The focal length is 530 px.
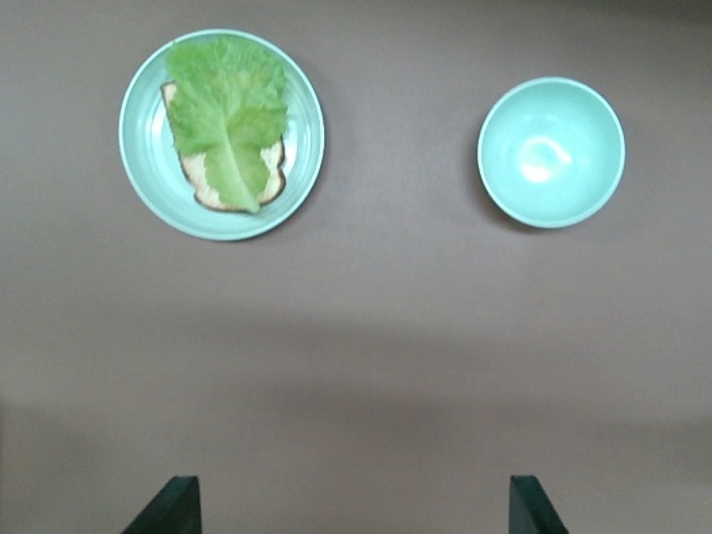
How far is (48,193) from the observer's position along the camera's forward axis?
0.565m

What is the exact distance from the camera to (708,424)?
531mm

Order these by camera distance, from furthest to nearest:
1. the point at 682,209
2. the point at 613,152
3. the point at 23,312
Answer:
1. the point at 23,312
2. the point at 682,209
3. the point at 613,152

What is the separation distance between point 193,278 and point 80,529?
30.9cm

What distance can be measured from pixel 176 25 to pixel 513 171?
368mm

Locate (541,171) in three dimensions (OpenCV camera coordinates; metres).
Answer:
(0.187, -0.096, 0.520)

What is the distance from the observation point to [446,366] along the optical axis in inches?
21.52

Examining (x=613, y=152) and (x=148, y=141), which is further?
(x=148, y=141)

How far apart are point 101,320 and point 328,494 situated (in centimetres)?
30.5

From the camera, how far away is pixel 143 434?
1.877ft

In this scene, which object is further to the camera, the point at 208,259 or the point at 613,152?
the point at 208,259

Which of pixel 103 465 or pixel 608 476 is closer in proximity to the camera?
pixel 608 476

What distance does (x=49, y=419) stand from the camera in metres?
0.578

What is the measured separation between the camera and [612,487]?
54.1 cm

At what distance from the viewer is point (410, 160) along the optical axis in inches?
21.18

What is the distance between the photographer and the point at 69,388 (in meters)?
0.575

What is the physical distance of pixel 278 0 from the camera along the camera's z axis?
0.538 metres

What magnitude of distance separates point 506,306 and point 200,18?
42.7 centimetres

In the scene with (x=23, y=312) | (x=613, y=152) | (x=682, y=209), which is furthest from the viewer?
(x=23, y=312)

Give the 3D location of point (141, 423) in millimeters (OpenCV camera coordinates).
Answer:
(-230, 169, 572)

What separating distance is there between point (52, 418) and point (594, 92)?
0.645 metres

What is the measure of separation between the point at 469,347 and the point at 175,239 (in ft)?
1.072

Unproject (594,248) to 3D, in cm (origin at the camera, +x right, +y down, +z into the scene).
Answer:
(24.8, -1.9, 53.0)
